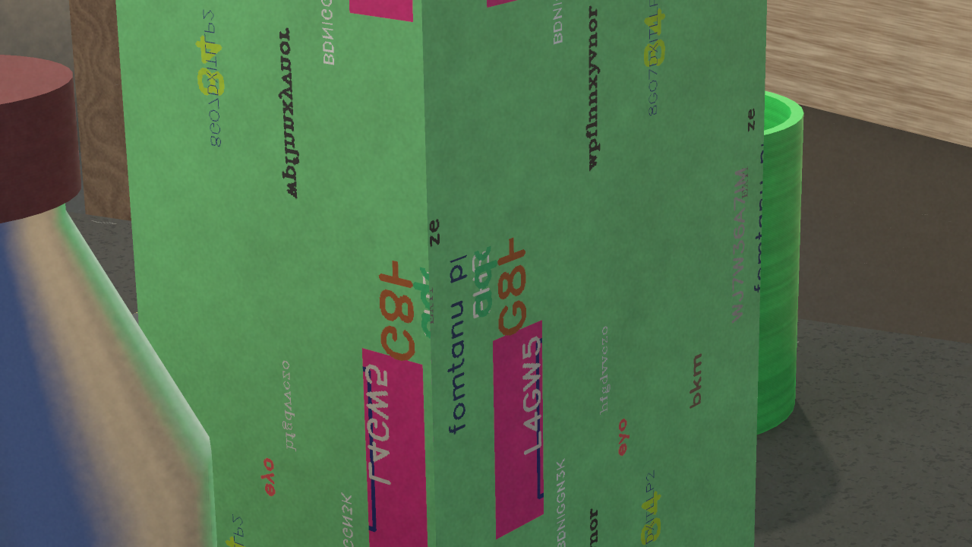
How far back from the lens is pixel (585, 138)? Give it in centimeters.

33.7 centimetres

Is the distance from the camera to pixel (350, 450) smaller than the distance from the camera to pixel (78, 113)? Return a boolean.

true

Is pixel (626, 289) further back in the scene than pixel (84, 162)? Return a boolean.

false

